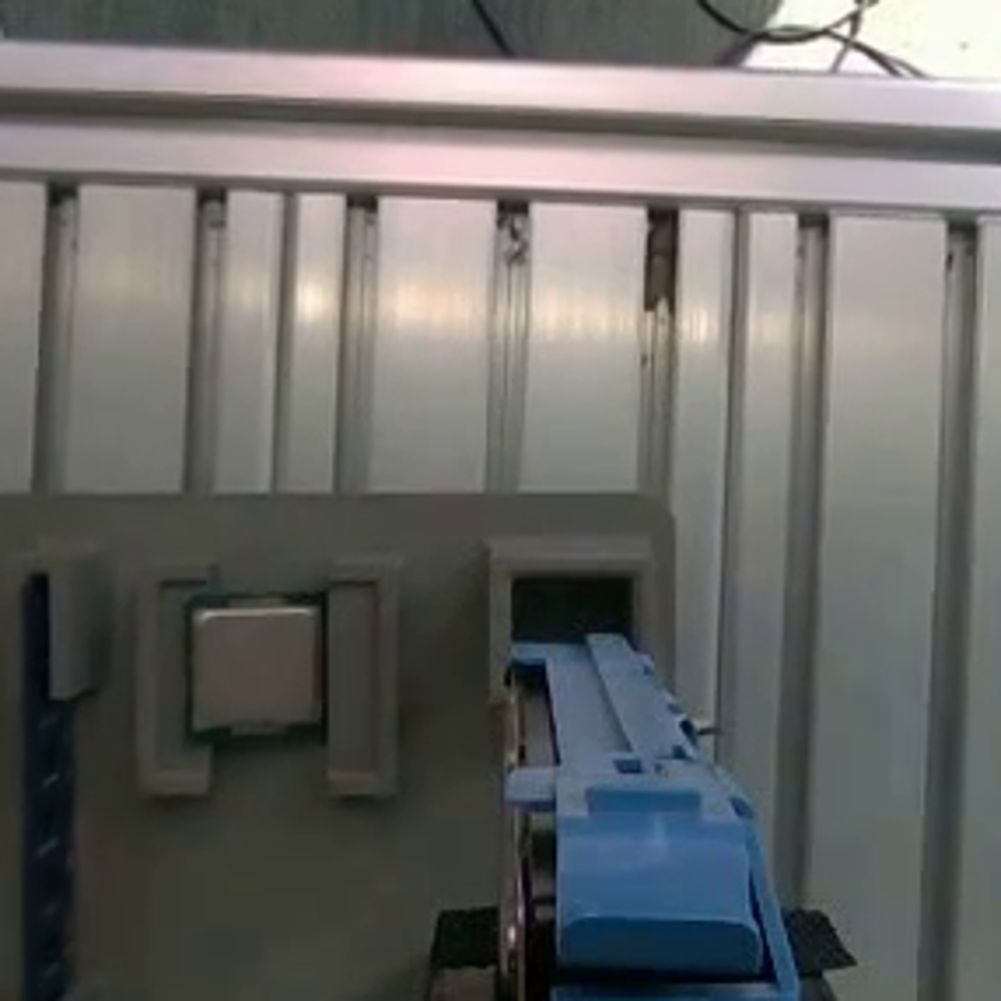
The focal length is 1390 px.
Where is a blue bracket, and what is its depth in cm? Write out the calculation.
Position in the image: (677, 981)
Endpoints: (557, 963), (787, 940)
Size in pixels = √((787 − 557)² + (963 − 940)²) = 231 px
Real size ≈ 2.0 cm
Distance = focal length × real size ÷ size in pixels = 1390 × 2.0 ÷ 231 = 12.0 cm
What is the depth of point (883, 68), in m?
1.23
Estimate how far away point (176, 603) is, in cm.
34.8
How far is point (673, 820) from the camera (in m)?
0.13
